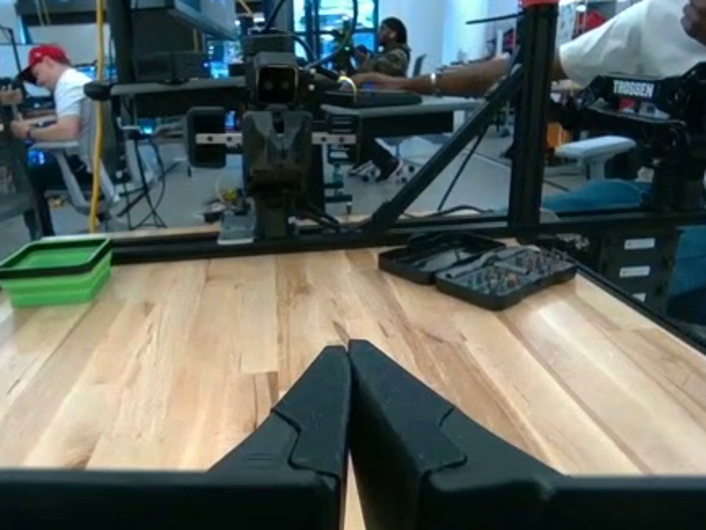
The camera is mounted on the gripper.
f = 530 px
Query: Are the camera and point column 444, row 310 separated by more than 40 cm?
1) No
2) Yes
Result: 2
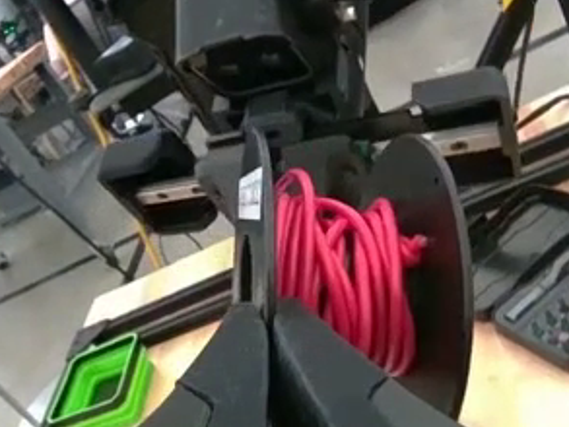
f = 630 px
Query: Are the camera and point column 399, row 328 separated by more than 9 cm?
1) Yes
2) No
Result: 1
